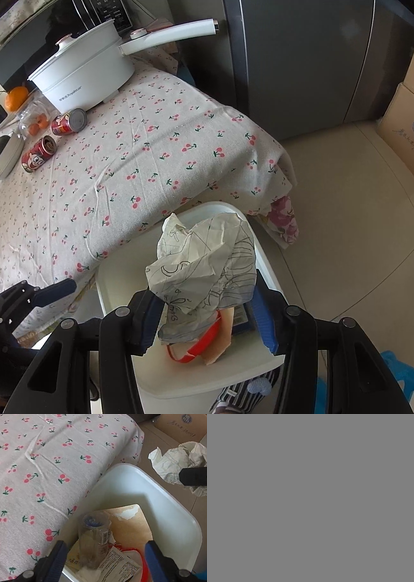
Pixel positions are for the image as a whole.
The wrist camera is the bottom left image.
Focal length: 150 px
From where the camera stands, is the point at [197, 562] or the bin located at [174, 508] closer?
the bin located at [174, 508]

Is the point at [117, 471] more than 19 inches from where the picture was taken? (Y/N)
N

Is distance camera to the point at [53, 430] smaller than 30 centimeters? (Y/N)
Y

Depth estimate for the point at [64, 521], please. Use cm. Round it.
15 centimeters

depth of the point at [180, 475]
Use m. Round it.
0.15 meters

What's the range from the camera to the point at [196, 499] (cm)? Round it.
69 centimeters

